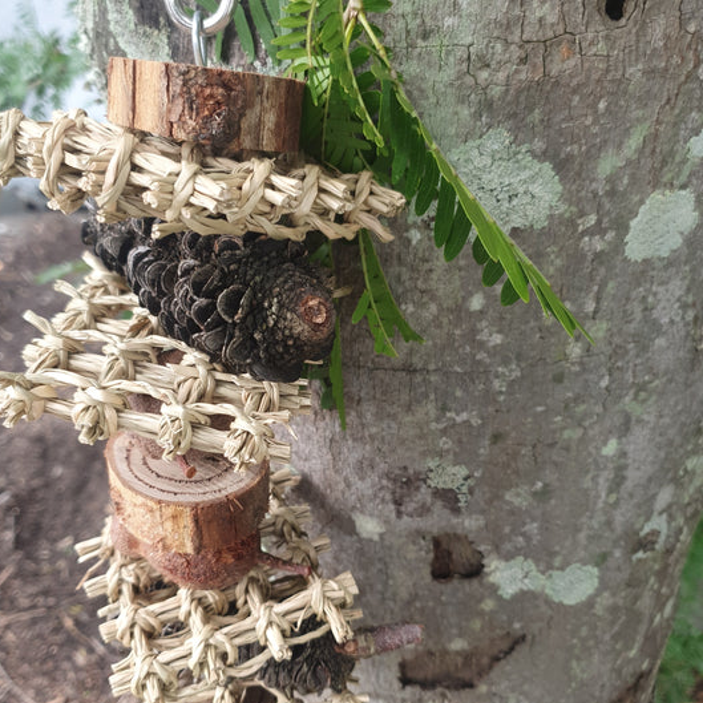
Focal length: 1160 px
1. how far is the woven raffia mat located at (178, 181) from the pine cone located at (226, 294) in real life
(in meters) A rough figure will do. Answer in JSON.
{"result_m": 0.04}
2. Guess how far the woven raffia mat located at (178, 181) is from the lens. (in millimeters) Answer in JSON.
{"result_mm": 304}
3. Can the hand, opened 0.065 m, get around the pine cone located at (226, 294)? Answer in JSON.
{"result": true}
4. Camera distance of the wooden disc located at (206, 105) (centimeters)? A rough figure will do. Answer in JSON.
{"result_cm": 30}
